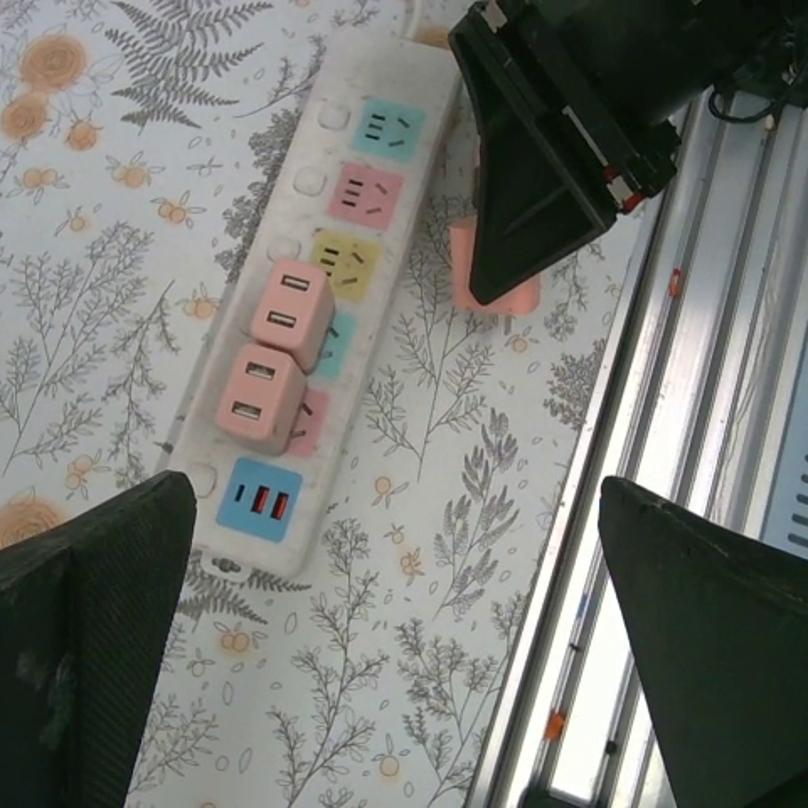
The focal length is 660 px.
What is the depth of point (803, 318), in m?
0.366
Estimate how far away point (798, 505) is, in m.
0.343
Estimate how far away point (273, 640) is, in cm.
33.1
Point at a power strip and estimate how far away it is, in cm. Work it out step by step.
Pixel: (350, 189)
Edges: (224, 557), (391, 38)
Span in the image = √((391 − 224)² + (557 − 38)²) = 545 px
True span ≈ 29.8 cm
Distance = focal length × true span ÷ span in the image = 660 × 29.8 ÷ 545 = 36.1 cm
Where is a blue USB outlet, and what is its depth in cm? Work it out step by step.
Pixel: (261, 497)
Edges: (248, 534), (271, 465)
Span in the image = √((271 − 248)² + (534 − 465)²) = 73 px
True span ≈ 3.4 cm
Distance = focal length × true span ÷ span in the image = 660 × 3.4 ÷ 73 = 30.7 cm
